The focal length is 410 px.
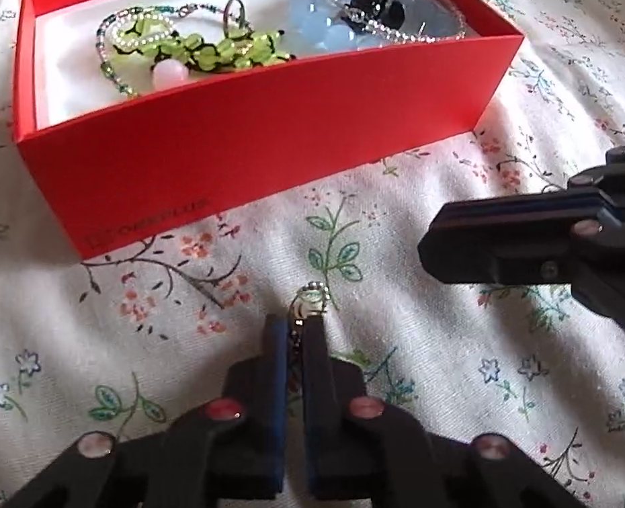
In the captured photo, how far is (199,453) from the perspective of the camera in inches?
2.66

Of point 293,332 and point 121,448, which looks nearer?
point 121,448

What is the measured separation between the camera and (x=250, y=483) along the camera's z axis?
0.224ft

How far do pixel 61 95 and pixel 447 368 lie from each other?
0.488 ft

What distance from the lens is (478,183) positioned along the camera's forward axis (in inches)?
6.38

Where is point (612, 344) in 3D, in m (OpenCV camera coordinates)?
(0.123, 0.039, 0.133)

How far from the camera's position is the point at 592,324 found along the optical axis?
13.7 centimetres

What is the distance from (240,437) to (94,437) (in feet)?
0.099

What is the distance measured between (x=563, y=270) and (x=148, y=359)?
113mm

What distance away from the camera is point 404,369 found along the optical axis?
0.414 ft

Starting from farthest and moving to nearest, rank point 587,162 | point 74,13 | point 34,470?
1. point 587,162
2. point 74,13
3. point 34,470

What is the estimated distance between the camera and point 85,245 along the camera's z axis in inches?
4.49

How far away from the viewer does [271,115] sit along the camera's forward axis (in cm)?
10.8

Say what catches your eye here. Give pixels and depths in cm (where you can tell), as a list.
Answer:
- green bead bracelet (210, 54)
- small silver beaded trinket (310, 304): 13.1 cm
- blue bead bracelet (324, 26)
- red box (257, 152): 11.9 cm

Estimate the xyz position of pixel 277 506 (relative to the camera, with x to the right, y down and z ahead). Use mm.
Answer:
(-9, 71, 100)

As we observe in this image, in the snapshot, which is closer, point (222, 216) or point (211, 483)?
point (211, 483)

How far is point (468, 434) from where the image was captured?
4.66 inches

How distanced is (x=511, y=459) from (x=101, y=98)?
135 millimetres
